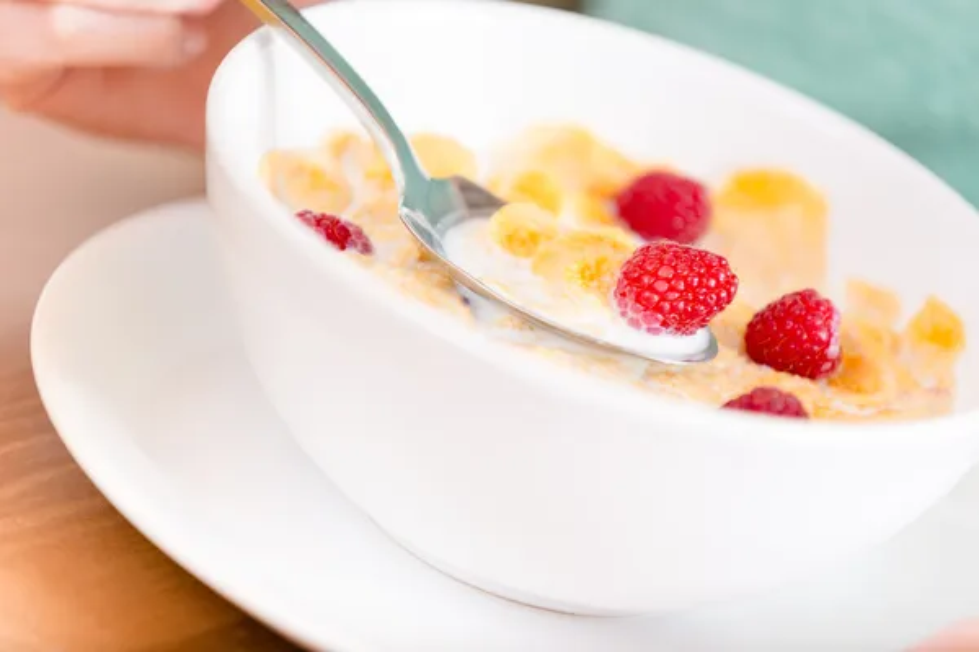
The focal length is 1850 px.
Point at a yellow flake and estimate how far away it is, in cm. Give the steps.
Pixel: (573, 158)
Edge pixels: (516, 142), (635, 175)
Span in pixels = √((635 − 516)² + (175 − 142)²) = 123 px
Physical span ≈ 2.5 cm
Depth = focal length × physical span ÷ span in pixels = 1850 × 2.5 ÷ 123 = 37.6 cm
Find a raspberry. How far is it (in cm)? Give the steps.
Pixel: (673, 289)
Edge pixels: (615, 294), (736, 281)
Span in pixels = √((736 − 615)² + (294 − 281)²) = 122 px
Physical span ≈ 2.1 cm
Depth = focal length × physical span ÷ span in pixels = 1850 × 2.1 ÷ 122 = 31.8 cm
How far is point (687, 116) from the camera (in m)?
0.38
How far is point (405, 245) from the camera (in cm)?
33.6
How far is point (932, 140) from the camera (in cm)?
46.1
